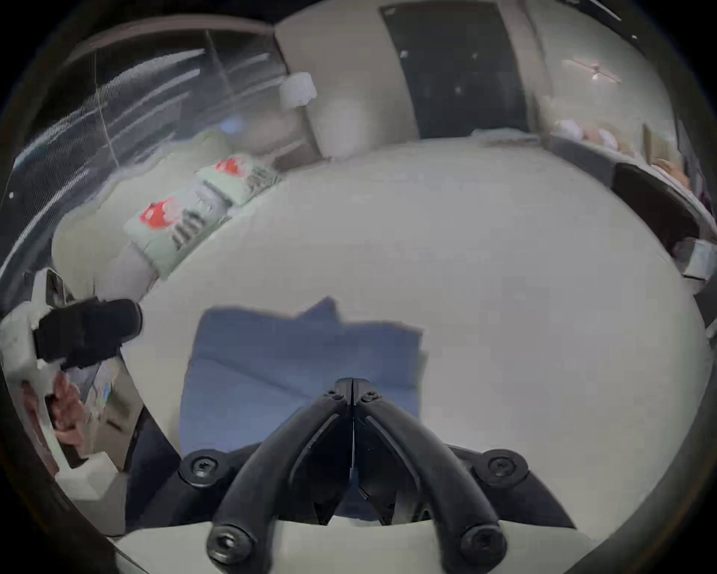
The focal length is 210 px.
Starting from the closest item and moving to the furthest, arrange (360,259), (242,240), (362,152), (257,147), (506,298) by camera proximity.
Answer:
(506,298), (360,259), (242,240), (362,152), (257,147)

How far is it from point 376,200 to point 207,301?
1.333 feet

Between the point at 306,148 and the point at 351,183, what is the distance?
224.5cm

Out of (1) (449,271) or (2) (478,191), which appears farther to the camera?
(2) (478,191)

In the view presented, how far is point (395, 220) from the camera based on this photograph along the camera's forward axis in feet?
1.13

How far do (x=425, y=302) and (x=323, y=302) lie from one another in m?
0.12

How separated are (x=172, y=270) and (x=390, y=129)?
268.3 cm

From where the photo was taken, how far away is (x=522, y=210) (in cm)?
27.4

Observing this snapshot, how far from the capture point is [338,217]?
1.373ft

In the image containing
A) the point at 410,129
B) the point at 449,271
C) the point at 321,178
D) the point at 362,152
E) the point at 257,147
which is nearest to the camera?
the point at 449,271

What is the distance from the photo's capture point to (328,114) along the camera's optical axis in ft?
6.96

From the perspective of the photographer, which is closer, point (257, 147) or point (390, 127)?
point (257, 147)

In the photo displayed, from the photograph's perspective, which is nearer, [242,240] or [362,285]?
[362,285]

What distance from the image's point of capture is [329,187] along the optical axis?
0.63 meters

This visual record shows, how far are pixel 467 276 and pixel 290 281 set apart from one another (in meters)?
0.24

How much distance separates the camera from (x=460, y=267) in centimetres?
22.6

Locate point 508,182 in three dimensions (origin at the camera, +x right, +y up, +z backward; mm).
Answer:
(335, 235, -359)

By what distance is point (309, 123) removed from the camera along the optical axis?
222.2 centimetres

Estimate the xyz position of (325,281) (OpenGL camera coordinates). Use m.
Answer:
(-0.044, 0.009, -0.278)

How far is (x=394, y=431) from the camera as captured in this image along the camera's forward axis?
2.50 inches

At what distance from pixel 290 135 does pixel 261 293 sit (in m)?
2.49

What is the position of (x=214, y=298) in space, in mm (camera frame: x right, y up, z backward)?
(-271, -19, -342)

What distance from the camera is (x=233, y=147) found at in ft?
4.15
